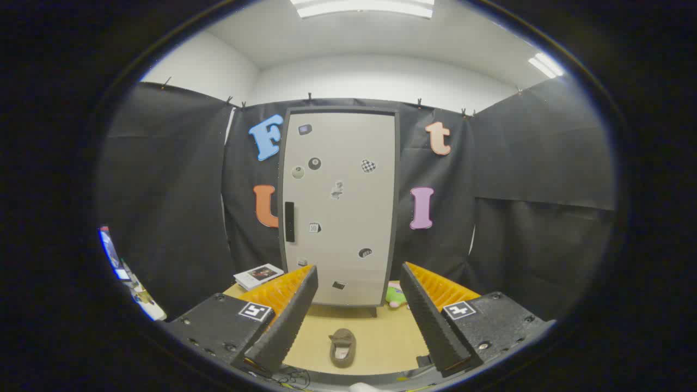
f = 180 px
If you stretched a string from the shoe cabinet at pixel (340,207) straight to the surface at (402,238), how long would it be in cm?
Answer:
That's roughly 74.6 centimeters.
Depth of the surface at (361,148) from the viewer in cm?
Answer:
It's about 52.7 centimeters away.
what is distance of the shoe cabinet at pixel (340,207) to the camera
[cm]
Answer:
Estimated at 53.9 centimeters.
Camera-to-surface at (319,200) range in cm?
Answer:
Somewhere near 54.1 centimeters.
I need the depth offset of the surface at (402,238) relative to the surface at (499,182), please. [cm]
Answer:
Just about 38.1 centimeters.
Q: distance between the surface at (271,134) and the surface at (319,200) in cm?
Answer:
They're about 86.5 centimeters apart.
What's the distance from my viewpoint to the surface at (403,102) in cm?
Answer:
Roughly 103.4 centimeters from the viewpoint.
